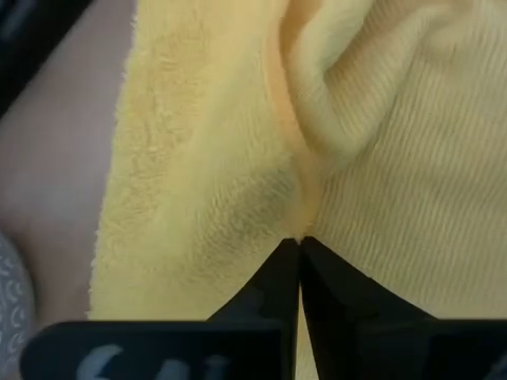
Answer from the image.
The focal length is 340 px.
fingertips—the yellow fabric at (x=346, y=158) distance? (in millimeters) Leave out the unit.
34
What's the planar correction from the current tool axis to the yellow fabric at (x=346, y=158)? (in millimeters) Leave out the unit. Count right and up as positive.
[16, 29]
